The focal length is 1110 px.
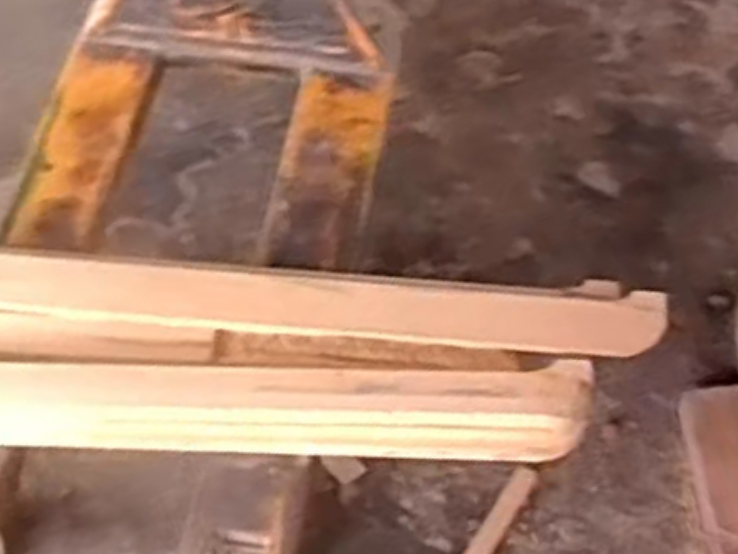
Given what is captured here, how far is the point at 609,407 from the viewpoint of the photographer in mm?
1717

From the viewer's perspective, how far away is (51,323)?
157.3cm

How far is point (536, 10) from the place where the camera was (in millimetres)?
2170

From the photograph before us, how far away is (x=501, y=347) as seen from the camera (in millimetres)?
1546

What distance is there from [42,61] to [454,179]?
82.6cm

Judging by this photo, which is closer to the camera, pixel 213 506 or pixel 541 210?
pixel 213 506

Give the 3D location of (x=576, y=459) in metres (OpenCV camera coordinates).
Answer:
(0.320, 0.281, 1.685)

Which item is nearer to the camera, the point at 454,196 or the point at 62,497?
the point at 62,497

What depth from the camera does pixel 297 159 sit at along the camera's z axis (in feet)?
5.845

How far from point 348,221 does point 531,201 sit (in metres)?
0.411

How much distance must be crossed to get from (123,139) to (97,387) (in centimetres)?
41.7

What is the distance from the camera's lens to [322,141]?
69.60 inches

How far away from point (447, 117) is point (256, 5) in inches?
16.76

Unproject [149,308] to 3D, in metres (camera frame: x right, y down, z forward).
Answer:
(-0.309, 0.046, 1.578)

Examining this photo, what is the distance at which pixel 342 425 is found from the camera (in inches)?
60.43

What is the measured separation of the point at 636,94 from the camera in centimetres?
208.8

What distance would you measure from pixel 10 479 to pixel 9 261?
12.03 inches

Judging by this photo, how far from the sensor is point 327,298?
5.218 feet

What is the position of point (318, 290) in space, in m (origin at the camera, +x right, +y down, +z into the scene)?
(-0.071, 0.020, 1.596)

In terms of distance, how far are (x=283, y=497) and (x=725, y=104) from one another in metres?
1.193

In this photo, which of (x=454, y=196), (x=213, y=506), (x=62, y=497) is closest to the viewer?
(x=213, y=506)

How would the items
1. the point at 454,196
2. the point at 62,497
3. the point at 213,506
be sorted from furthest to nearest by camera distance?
1. the point at 454,196
2. the point at 62,497
3. the point at 213,506

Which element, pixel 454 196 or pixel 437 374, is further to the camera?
pixel 454 196
